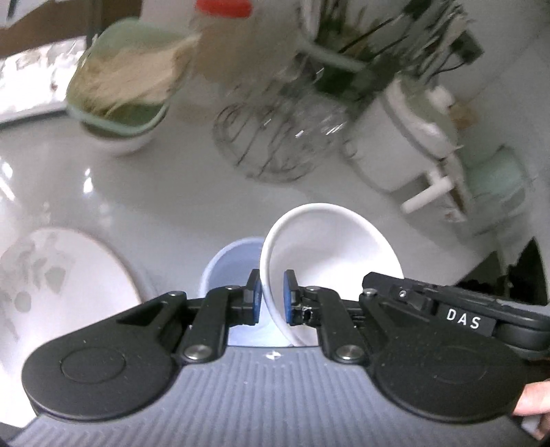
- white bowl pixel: 330,248
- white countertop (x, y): 172,193
